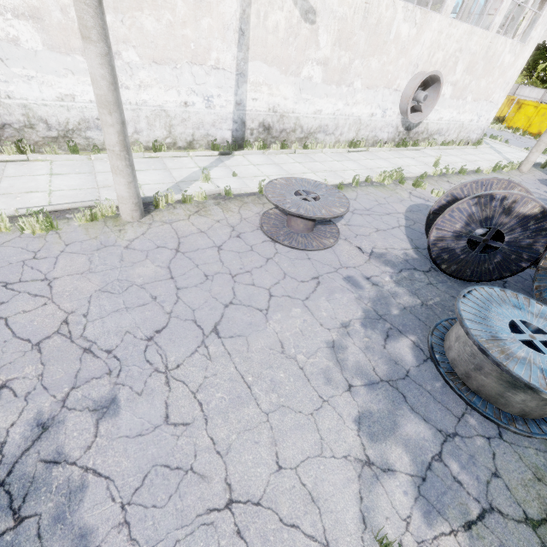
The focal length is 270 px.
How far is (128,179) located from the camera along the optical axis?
5.59 metres

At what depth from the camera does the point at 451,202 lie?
6.18 metres

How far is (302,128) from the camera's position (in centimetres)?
1196

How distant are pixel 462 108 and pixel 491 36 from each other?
130 inches

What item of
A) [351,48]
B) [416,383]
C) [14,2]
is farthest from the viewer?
[351,48]

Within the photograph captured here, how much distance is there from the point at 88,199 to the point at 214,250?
11.7 ft

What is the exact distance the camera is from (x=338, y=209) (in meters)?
6.16

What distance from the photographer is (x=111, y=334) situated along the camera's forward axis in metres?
3.96

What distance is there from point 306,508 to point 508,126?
39.3 metres

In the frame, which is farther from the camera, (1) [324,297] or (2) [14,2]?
(2) [14,2]

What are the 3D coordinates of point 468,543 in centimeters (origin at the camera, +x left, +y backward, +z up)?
(-197, -276, -272)

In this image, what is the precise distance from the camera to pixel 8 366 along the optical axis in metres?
3.42

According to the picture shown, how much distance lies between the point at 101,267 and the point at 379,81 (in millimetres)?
13785

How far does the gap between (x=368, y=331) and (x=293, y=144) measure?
395 inches

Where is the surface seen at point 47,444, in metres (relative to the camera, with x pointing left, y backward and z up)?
(2.38, -2.88, -1.80)

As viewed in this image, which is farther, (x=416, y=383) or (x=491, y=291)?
(x=491, y=291)

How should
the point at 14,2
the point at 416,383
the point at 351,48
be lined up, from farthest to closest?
the point at 351,48, the point at 14,2, the point at 416,383

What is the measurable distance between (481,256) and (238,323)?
534 cm

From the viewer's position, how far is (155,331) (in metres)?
4.11

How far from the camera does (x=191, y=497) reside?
2.72 meters

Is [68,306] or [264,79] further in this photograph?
[264,79]

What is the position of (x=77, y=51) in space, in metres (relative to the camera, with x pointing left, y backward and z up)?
(5.22, -7.28, 5.90)

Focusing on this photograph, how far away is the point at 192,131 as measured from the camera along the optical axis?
987 cm
